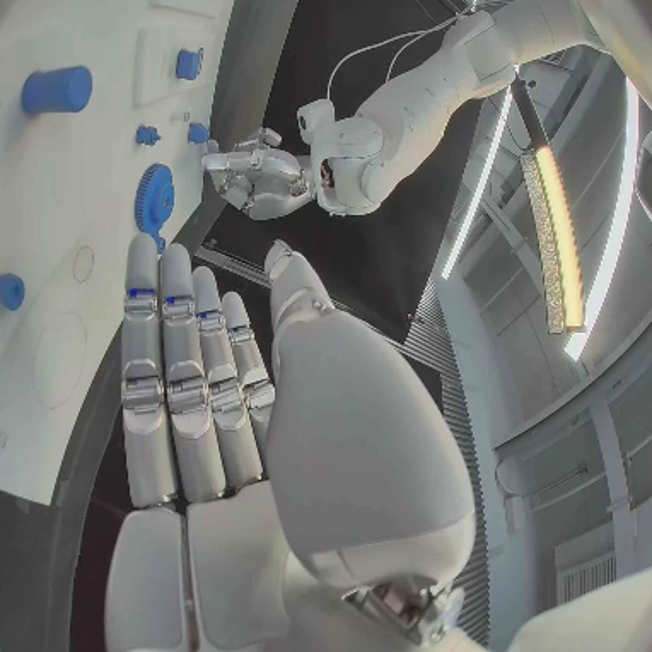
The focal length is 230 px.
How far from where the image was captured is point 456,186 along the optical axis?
1.16m

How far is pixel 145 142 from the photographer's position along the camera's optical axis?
0.456 ft

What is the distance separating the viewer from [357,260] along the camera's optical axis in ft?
4.04

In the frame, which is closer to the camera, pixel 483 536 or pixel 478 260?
pixel 483 536

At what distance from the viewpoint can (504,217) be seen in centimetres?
218.2

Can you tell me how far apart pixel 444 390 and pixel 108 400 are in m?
1.67

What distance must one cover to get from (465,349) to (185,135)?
2.20 meters

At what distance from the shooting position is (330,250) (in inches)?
46.94

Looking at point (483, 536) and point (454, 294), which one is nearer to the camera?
point (483, 536)

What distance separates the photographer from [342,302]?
128.6 centimetres

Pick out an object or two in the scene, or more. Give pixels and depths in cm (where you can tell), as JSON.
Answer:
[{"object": "blue gear", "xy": [154, 198], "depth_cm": 18.0}, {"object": "blue cylinder", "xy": [57, 89]}, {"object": "blue block", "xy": [188, 62]}, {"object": "white task board", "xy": [7, 355]}]

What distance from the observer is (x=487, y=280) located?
2.68 m

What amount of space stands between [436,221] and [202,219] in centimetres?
124.8

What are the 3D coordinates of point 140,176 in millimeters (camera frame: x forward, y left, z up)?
(162, 177, 121)

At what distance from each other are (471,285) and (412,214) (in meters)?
2.30

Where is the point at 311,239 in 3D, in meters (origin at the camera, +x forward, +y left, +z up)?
(1.159, 0.071, 0.356)

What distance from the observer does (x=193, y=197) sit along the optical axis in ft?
1.04

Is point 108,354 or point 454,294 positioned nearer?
point 108,354
